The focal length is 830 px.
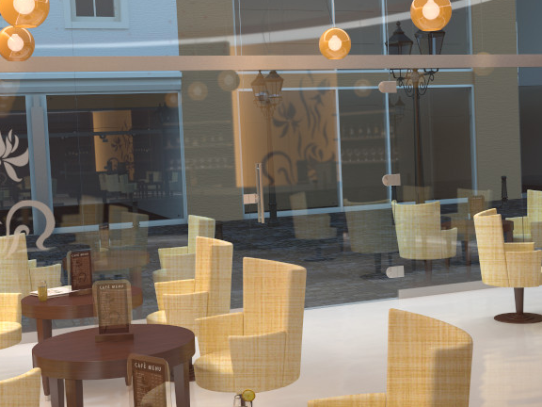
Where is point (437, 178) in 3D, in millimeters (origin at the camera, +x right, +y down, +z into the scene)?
(1836, -276, 9150)

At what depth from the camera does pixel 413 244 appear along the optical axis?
9.09 m

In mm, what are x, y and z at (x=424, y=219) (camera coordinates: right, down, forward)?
(1694, 171, 9123)

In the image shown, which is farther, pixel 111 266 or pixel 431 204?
pixel 431 204

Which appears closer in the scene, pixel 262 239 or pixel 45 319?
pixel 45 319

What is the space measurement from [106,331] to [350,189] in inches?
181

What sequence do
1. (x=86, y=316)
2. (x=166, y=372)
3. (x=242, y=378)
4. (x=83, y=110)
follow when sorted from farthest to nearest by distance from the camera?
(x=83, y=110)
(x=86, y=316)
(x=242, y=378)
(x=166, y=372)

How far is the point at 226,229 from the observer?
842 centimetres

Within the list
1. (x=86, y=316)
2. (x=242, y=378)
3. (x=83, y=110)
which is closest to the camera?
(x=242, y=378)

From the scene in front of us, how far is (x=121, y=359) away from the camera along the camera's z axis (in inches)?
166

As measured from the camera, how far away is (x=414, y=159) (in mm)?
9048

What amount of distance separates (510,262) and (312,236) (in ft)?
7.08

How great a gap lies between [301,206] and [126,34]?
245 cm

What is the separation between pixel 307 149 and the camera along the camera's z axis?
28.4 feet

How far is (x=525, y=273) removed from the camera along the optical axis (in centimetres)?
740

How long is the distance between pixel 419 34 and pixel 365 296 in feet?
9.50

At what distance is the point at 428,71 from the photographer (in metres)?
9.05

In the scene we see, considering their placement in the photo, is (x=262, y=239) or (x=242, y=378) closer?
(x=242, y=378)

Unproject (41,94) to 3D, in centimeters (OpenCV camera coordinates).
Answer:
(-212, -101, 780)

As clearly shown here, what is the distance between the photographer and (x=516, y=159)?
9461 millimetres

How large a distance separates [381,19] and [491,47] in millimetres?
1397

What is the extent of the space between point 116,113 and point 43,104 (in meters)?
0.66

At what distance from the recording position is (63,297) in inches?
244
